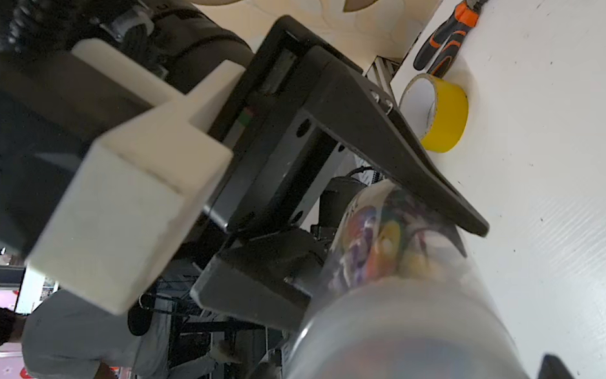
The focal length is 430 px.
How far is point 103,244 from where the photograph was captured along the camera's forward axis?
3.26 inches

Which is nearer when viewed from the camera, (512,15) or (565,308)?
(565,308)

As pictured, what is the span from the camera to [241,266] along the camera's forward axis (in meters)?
0.15

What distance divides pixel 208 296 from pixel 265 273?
0.02 m

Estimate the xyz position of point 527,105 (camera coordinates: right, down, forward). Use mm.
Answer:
(233, -80, 409)

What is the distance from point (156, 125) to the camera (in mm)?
93

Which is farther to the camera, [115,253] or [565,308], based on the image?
[565,308]

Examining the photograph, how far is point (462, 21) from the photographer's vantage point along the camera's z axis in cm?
50.9

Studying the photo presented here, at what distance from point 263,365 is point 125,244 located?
39 mm

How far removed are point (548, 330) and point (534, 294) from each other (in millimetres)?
31

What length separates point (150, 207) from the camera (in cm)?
8.0

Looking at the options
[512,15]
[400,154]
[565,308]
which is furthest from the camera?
[512,15]

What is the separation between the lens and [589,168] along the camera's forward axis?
33.8 centimetres

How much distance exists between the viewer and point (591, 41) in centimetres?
34.6

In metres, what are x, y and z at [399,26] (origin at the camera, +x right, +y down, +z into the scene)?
(0.164, -0.257, 0.696)

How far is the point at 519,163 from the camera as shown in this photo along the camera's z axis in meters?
0.41

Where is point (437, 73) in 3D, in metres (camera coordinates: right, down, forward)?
(0.179, -0.144, 0.545)

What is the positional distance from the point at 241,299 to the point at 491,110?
0.40 metres

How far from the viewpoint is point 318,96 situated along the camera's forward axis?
0.14 metres

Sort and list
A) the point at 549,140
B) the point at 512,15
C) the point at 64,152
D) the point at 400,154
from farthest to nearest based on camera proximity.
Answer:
the point at 512,15 → the point at 549,140 → the point at 400,154 → the point at 64,152

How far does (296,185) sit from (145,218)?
9.3 cm

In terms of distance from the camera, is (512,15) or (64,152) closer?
(64,152)

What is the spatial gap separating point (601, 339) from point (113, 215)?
373 millimetres
